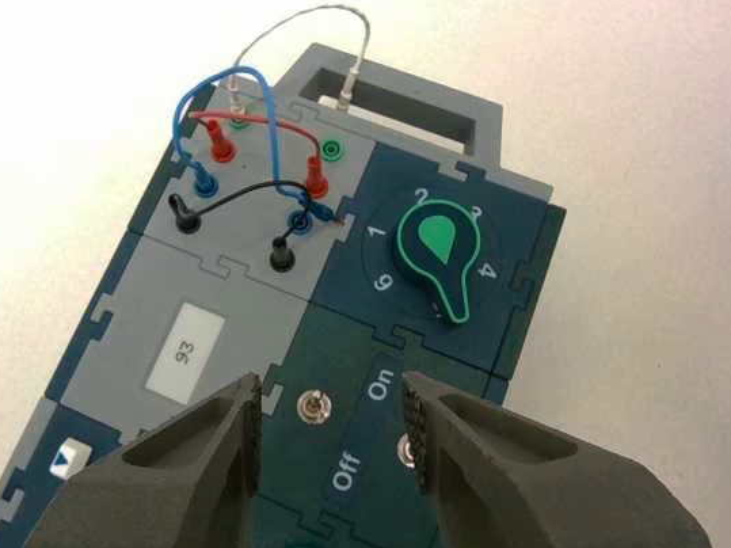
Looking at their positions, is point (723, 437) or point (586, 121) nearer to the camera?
point (723, 437)

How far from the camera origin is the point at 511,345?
31.0 centimetres

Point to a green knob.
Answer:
(436,255)

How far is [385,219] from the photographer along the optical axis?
324 mm

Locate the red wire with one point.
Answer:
(263, 120)

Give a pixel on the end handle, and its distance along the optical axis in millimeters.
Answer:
[406, 107], 354 millimeters

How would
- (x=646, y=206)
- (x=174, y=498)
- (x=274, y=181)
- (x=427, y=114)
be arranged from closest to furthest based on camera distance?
(x=174, y=498), (x=274, y=181), (x=427, y=114), (x=646, y=206)

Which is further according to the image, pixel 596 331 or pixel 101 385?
pixel 596 331

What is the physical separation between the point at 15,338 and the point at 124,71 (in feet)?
0.711

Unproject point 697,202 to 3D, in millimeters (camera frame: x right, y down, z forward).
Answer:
(228, -49, 437)

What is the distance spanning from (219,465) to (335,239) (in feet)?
0.772

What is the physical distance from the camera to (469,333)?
1.018 ft

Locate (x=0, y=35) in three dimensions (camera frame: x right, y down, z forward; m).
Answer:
(-0.290, -0.190, 0.439)

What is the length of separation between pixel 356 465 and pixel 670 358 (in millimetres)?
237

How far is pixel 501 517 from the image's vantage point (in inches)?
3.51

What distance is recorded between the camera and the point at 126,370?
0.292 m

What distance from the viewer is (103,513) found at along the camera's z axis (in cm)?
7.1

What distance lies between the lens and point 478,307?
0.314 m

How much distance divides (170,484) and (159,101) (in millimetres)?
408

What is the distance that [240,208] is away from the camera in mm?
320

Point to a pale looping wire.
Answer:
(364, 34)
